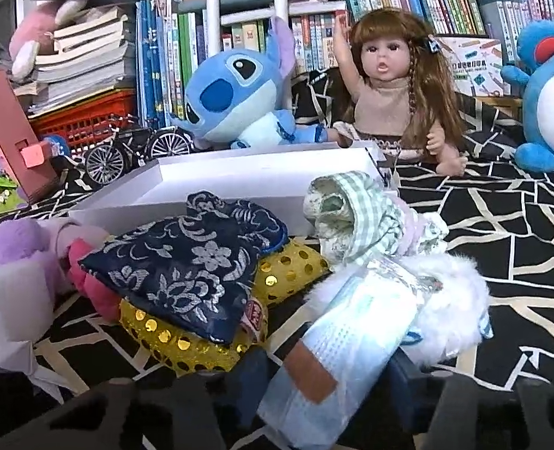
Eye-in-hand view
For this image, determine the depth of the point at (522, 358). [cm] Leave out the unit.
16.6
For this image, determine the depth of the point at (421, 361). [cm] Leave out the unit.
16.6
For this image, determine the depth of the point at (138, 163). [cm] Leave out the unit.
65.2
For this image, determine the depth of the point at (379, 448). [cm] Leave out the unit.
13.7
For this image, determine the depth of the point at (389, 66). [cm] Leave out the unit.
48.6
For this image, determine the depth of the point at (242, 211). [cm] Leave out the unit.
22.8
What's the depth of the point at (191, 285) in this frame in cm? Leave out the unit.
16.6
